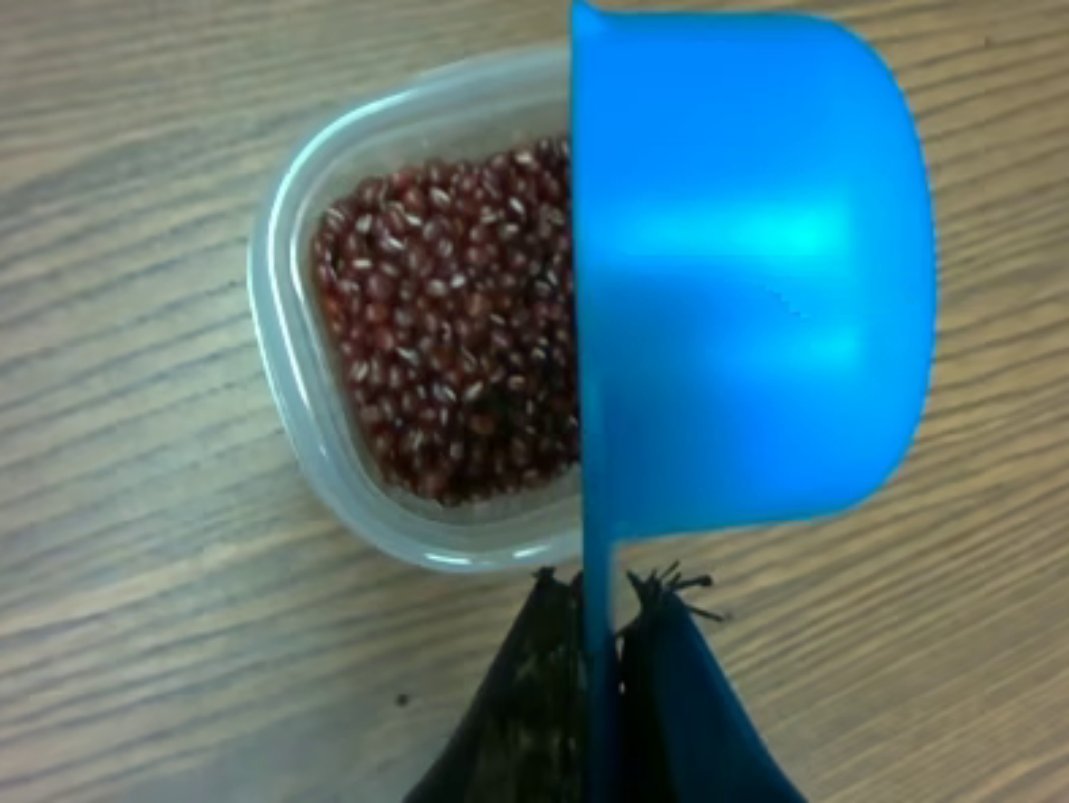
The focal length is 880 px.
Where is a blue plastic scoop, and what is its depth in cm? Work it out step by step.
Location: (750, 169)
Edge pixels: (580, 350), (933, 339)
Size in the image = √((933 − 580)² + (350 − 339)²) = 353 px
Physical size ≈ 3.9 cm
Depth = focal length × physical size ÷ size in the image = 880 × 3.9 ÷ 353 = 9.7 cm
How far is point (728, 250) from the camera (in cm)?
9.0
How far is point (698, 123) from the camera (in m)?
0.094
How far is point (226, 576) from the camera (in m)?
0.247
